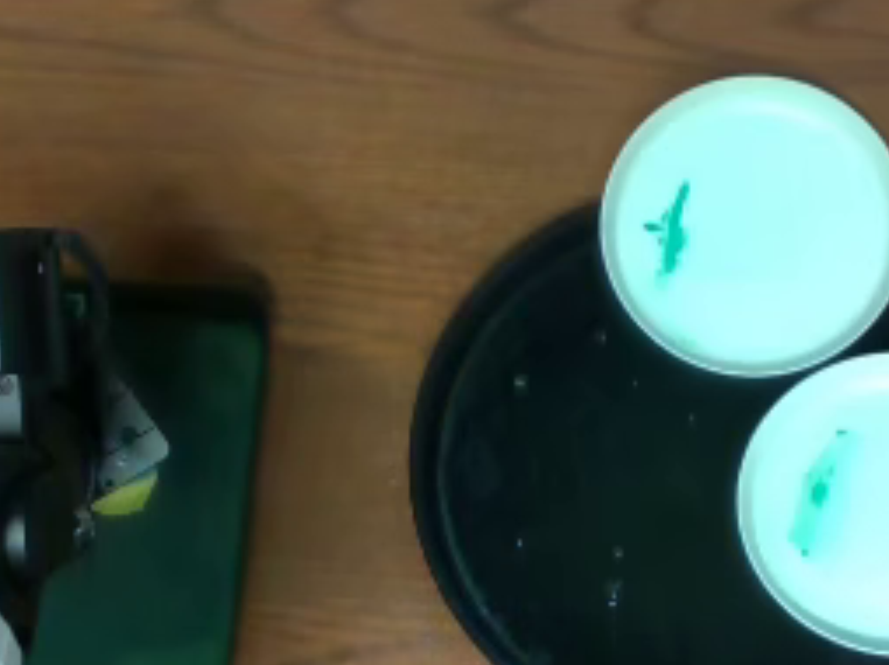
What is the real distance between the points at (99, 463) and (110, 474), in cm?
0.6
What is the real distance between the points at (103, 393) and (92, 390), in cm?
0.5
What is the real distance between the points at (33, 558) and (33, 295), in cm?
10.6
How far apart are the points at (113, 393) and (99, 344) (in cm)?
2.2
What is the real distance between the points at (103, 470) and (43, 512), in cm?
15.6
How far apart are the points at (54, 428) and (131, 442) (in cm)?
7.4
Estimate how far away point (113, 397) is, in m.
0.684
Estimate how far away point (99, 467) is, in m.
0.689
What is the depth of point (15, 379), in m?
0.554
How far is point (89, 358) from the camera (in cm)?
68.0
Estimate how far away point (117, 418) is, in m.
0.686
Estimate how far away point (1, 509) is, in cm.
51.2
